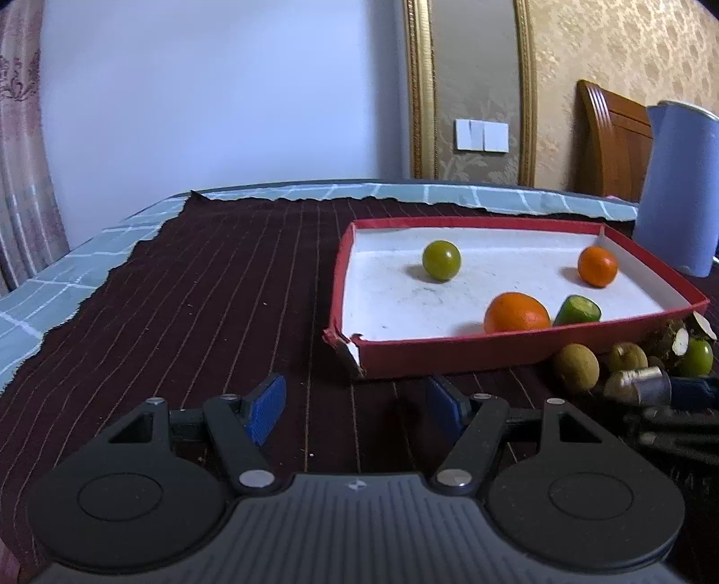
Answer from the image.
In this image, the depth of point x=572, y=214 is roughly 17 in.
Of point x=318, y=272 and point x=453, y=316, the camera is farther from point x=318, y=272.
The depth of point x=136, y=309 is 11 in.
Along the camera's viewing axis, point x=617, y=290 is 10 in out.
